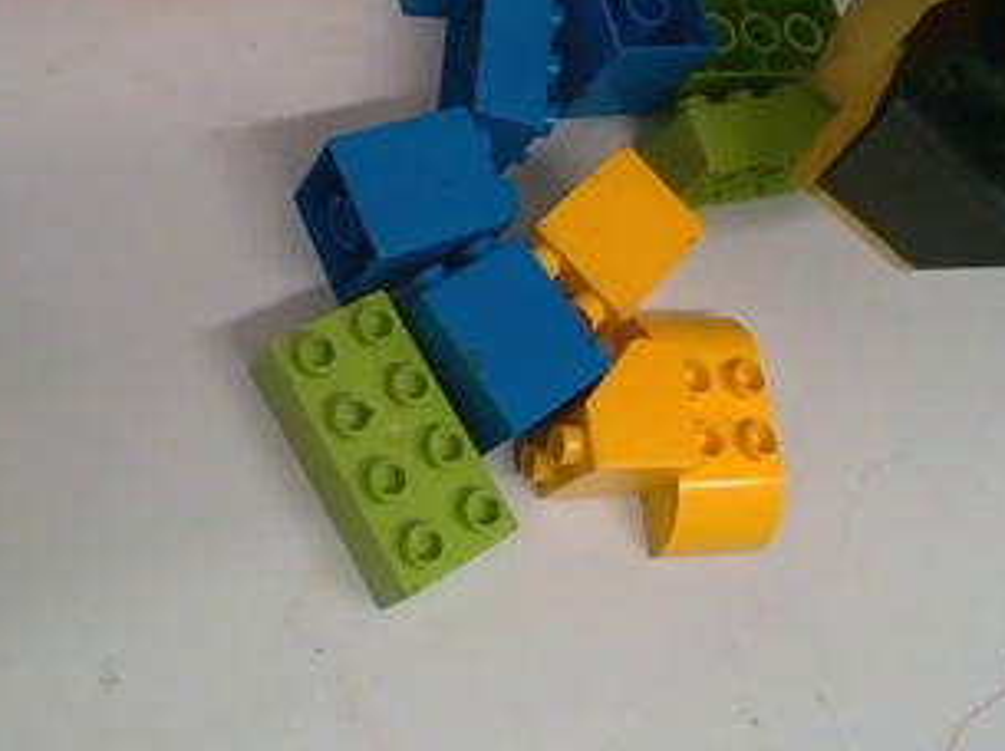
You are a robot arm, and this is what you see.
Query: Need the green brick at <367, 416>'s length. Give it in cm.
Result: I'd say 6.1 cm.
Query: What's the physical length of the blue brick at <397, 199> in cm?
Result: I'd guess 4.8 cm.
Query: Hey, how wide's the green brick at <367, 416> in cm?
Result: Maybe 3.4 cm.
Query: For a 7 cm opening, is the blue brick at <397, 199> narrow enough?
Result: yes
